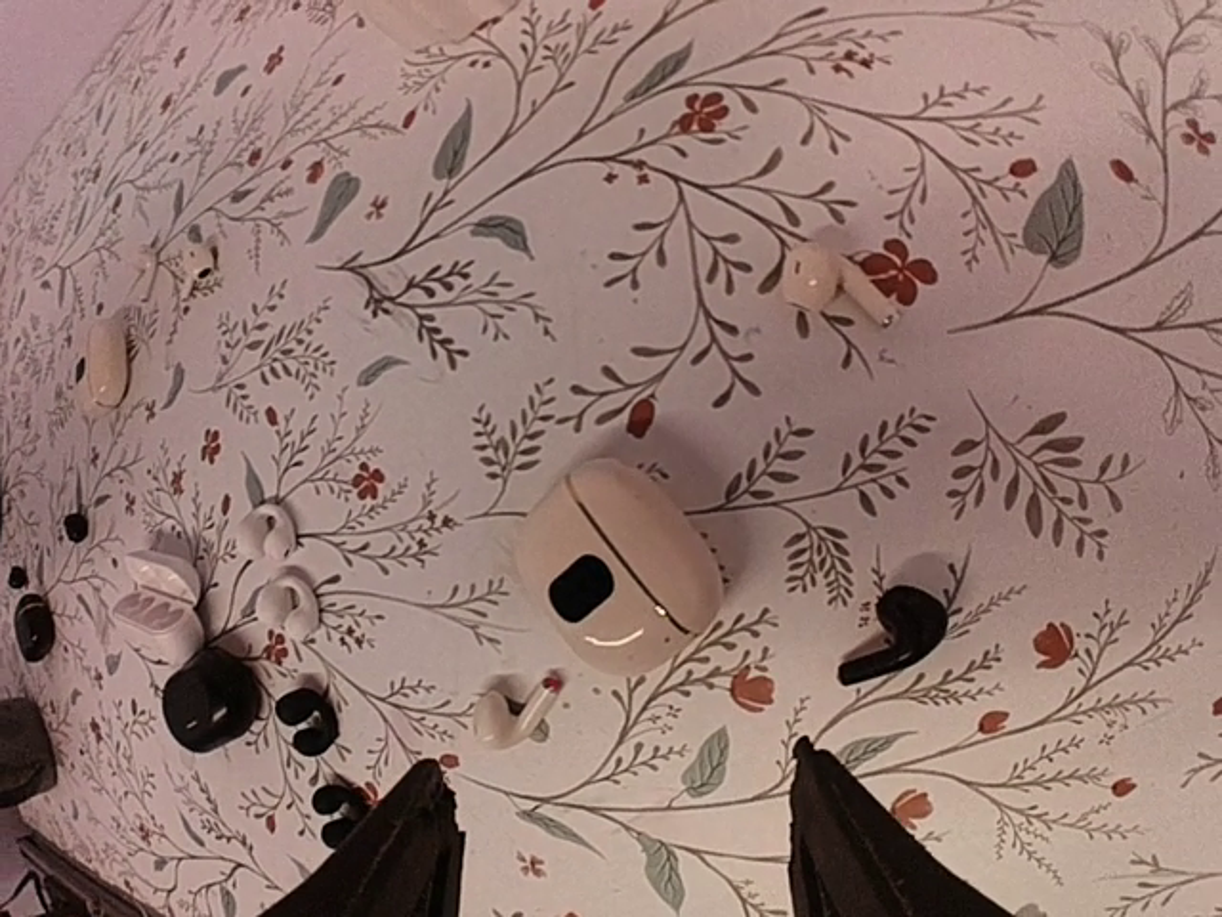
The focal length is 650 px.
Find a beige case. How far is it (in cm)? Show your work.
Position in the image: (615, 568)
Edges: (548, 492), (686, 646)
Size in the image = √((686 - 548)² + (646 - 492)²) = 207 px
True size ≈ 5.1 cm
Depth = focal length · true size / size in the image = 650 · 5.1 / 207 = 16.0 cm
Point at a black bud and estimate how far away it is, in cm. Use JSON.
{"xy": [896, 635], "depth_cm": 14.0}
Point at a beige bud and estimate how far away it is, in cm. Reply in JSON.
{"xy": [497, 723], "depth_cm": 17.9}
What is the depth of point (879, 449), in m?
0.154
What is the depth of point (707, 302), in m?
0.173
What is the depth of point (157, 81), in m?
0.324
